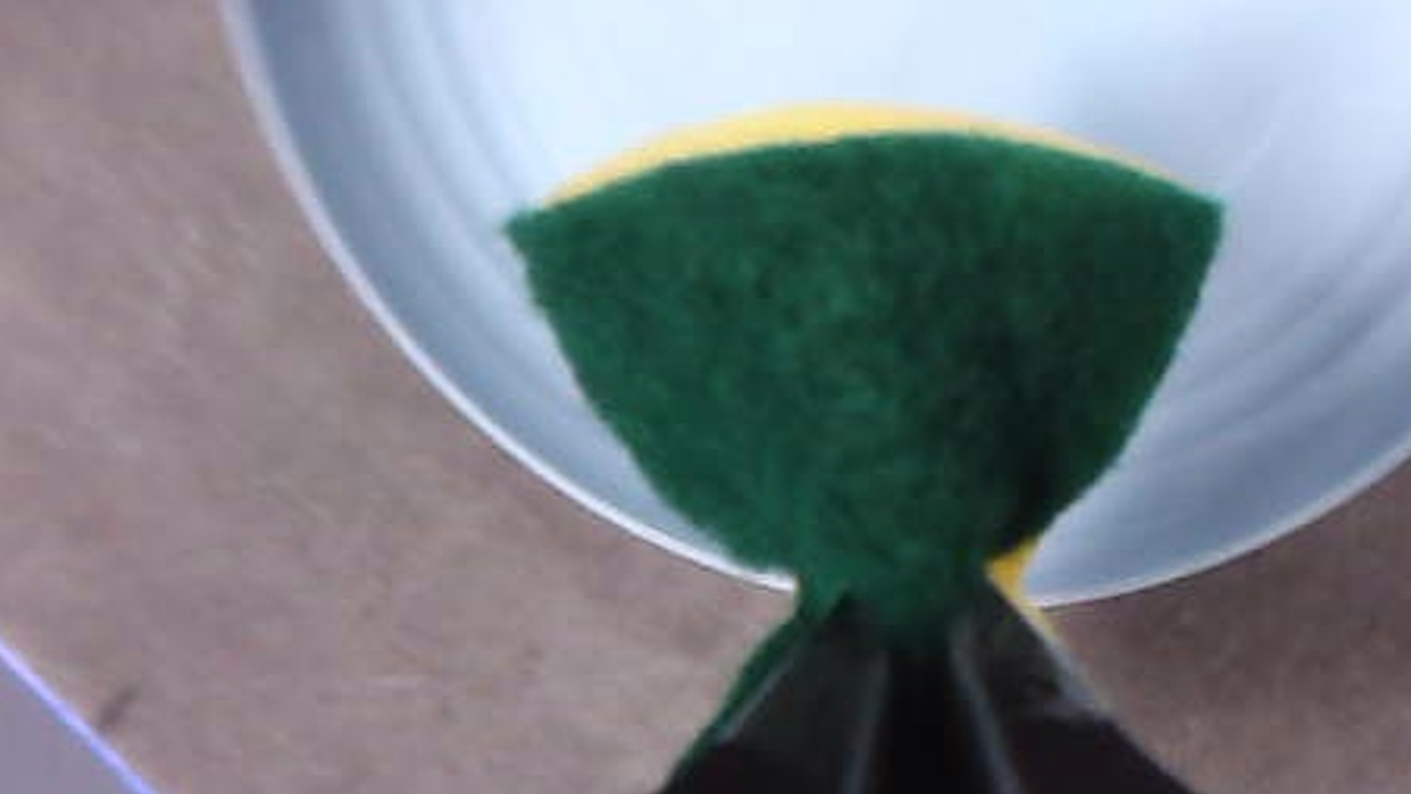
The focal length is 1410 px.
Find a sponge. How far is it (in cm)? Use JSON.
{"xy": [870, 346], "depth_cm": 12.5}
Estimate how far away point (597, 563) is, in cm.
24.3
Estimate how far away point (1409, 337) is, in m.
0.239
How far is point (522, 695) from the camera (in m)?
0.238
